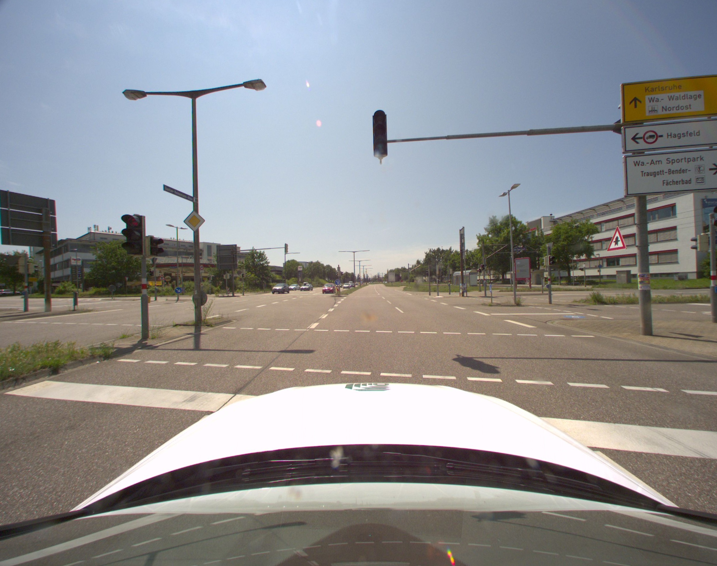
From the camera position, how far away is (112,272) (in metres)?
45.1

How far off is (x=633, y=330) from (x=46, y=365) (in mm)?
13863

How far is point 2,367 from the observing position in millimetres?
4460

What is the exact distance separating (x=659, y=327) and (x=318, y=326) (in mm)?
10571

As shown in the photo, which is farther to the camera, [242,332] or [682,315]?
[682,315]

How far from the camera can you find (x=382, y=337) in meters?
7.40

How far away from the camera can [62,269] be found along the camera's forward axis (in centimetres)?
7061

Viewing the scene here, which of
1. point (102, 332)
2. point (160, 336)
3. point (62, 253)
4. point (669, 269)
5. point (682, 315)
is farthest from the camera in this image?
point (62, 253)

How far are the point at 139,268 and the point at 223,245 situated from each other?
83.7 ft

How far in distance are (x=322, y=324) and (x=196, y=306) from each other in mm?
13972

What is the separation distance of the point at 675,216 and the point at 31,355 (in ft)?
197

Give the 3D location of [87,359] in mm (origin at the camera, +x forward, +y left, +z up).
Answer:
(5368, 5515, -1538)

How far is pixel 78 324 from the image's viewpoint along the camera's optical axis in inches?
418

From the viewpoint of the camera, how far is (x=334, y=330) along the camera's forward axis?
8588mm

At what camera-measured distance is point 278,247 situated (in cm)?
3410

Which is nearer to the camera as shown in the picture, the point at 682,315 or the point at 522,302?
the point at 682,315

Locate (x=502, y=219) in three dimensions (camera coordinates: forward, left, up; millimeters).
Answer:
(59734, -31018, 13532)

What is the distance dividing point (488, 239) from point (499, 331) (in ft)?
187

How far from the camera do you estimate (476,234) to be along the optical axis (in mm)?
62450

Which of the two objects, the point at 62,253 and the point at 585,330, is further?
the point at 62,253

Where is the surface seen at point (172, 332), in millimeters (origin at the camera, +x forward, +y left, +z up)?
(8602, 6123, -1613)

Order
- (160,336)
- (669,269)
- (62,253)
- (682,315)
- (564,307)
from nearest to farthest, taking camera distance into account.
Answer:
(160,336), (682,315), (564,307), (669,269), (62,253)

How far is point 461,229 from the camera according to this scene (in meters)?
27.2
